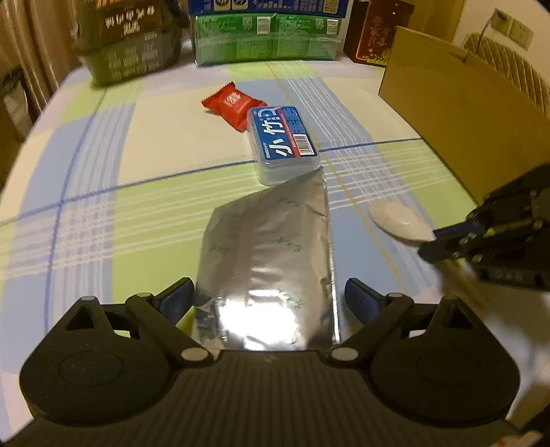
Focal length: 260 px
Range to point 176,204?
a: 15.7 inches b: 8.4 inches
b
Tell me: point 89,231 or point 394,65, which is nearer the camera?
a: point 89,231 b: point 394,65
a
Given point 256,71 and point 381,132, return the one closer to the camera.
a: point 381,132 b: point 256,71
a
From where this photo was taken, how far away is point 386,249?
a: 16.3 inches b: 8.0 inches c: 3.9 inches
b
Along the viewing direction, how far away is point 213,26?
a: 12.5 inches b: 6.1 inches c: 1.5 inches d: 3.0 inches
a
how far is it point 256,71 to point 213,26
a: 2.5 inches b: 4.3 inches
b
